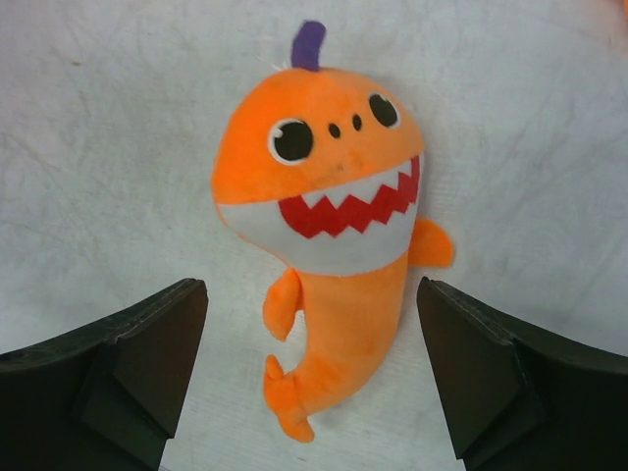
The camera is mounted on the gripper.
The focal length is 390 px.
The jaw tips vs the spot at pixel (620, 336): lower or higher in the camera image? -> Higher.
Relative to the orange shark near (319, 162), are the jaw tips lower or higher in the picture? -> Lower.
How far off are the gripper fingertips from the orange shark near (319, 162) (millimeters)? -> Roughly 70 mm.
